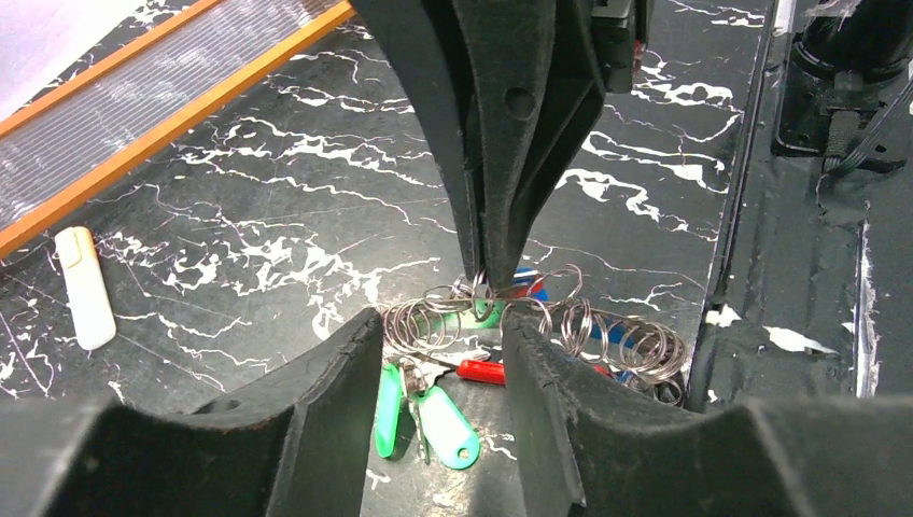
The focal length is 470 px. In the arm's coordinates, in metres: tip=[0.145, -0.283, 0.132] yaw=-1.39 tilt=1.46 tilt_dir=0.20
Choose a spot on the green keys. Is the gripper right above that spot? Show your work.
Green keys: at (425, 415)
Spot straight below the gripper: (481, 416)
Error right in the image ≈ -0.028 m
Error up in the image ≈ 0.000 m
Image right, in the arm's axes = (cos(yaw), sin(yaw)) = (cos(-1.39), sin(-1.39)) = (0.180, -0.984)
Image up, in the arm's axes = (-sin(yaw), cos(yaw)) = (0.984, 0.180)
Move = error right * image right + error up * image up = -0.028 * (0.180, -0.984) + 0.000 * (0.984, 0.180) = (-0.005, 0.028) m
New position = tip + move = (0.145, -0.283) + (-0.005, 0.028) = (0.140, -0.255) m
Length of the move = sqrt((-0.005)^2 + 0.028^2) = 0.028 m
Lined up (within 0.02 m)? 0.028 >= 0.02, so no
